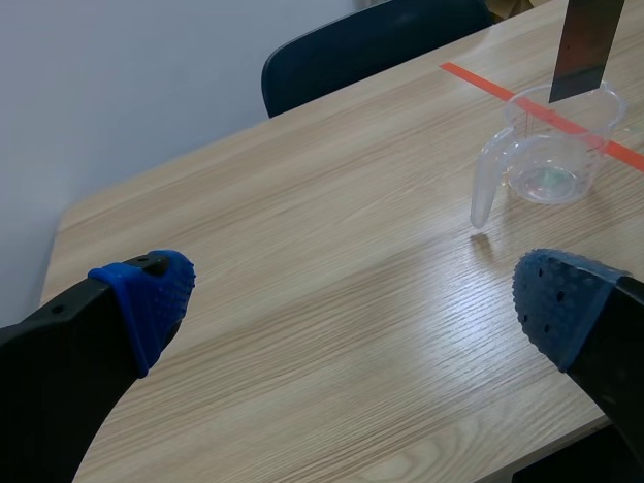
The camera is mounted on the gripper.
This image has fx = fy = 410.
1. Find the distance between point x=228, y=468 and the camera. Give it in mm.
306
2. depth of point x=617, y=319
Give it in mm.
74
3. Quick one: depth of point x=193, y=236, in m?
0.517
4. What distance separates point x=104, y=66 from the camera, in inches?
27.4
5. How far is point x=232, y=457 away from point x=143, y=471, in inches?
3.0
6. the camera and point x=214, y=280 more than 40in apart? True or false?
False.
